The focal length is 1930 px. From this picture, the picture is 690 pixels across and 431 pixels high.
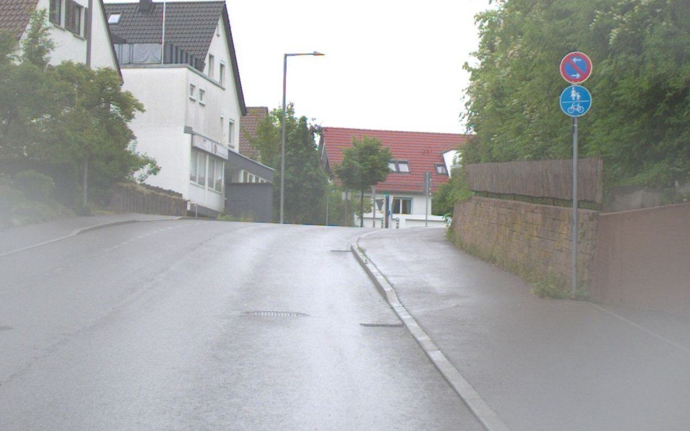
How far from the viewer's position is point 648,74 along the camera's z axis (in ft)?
85.1

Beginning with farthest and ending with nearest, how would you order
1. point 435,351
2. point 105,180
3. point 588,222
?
1. point 105,180
2. point 588,222
3. point 435,351

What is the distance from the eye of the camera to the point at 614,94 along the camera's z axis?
26787mm

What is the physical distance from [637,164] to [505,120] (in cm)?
1656

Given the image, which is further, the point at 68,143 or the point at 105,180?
the point at 105,180

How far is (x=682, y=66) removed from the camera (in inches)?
977

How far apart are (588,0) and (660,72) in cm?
307

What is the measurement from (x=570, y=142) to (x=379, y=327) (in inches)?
451

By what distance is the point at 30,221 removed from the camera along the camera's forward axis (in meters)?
47.3

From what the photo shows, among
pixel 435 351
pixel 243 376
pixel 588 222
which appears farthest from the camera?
pixel 588 222

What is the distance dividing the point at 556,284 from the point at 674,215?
71.2 inches

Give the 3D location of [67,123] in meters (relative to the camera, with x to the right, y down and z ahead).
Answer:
(-8.13, -2.68, 56.48)

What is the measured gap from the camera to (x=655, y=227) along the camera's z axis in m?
25.1

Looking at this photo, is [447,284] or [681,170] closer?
[681,170]

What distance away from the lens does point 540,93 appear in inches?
1465

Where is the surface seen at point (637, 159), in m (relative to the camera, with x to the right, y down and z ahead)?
(4.29, -0.82, 28.44)

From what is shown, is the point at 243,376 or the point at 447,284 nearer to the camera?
the point at 243,376

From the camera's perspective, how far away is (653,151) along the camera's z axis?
87.3ft

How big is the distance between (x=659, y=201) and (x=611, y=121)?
5497mm

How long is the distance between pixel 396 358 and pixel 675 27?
9.11 metres

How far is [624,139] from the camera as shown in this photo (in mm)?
27672

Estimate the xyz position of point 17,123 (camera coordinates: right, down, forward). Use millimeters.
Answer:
(-9794, -2740, 57673)

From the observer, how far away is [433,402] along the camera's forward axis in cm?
1384
